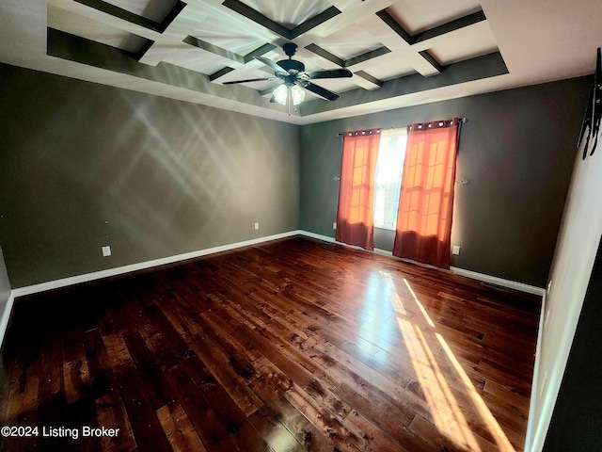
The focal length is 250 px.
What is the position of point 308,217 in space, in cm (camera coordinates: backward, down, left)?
(-532, -17, -15)

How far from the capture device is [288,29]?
2.15 meters

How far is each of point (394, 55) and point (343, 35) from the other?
24.0 inches

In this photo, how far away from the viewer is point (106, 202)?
121 inches

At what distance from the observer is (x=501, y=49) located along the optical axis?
1.95 metres

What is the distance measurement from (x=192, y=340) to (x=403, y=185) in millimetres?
3318

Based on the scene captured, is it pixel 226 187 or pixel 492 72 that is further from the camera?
pixel 226 187

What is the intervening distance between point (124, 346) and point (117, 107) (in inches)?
109

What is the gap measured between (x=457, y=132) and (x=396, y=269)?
196 centimetres

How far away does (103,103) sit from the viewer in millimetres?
2930

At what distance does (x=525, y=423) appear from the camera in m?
1.38

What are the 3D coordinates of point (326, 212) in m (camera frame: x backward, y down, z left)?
(-4.94, -0.27, -0.52)

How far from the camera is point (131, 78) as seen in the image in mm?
2736

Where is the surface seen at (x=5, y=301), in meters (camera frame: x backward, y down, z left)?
(-2.30, 0.71, 2.76)

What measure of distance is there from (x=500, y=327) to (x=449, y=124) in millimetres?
2430

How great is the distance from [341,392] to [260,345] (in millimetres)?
733

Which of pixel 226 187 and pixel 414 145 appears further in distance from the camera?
pixel 226 187

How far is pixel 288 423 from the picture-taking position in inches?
54.1

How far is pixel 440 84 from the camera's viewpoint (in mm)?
2797

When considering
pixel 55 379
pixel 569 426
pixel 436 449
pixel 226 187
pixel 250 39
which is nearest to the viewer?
pixel 569 426

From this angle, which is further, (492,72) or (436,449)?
(492,72)

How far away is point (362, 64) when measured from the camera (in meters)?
2.62

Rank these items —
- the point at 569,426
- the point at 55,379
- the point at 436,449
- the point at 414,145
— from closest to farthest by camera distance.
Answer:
the point at 569,426 < the point at 436,449 < the point at 55,379 < the point at 414,145
